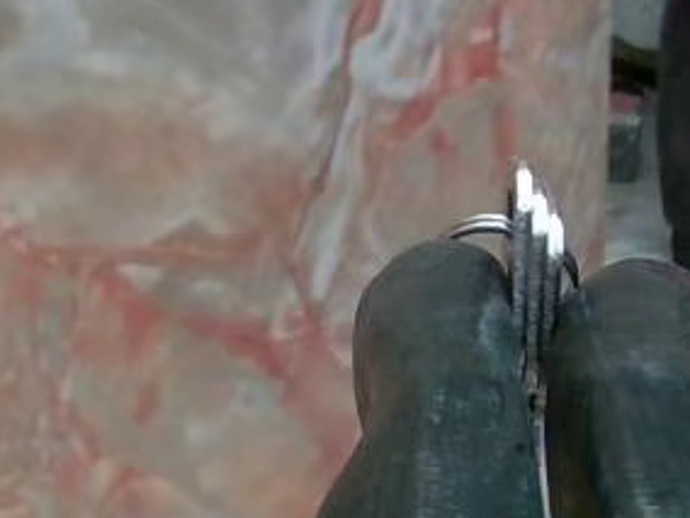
(1) Depth estimate for the spot at pixel x=27, y=263, please. Answer in centimeters.
Solution: ~52.4 centimeters
(2) Give me the range from the camera to the spot at pixel x=42, y=32. Answer in centimeters.
Solution: ~49.2 centimeters
(3) How far is the spot at pixel x=562, y=297 to the spot at pixel x=385, y=229 (centimeters)?
Solution: ~61.5 centimeters
(4) Which lies at a shorter distance from the camera: the spot at pixel x=40, y=159 or the spot at pixel x=562, y=297?
Solution: the spot at pixel x=562, y=297
(5) Find the depth of the spot at pixel x=8, y=176. Answer in centimeters.
Solution: ~50.2 centimeters
(6) Tell me: the spot at pixel x=385, y=229 or the spot at pixel x=57, y=57, which is nearer the camera?
Solution: the spot at pixel x=57, y=57
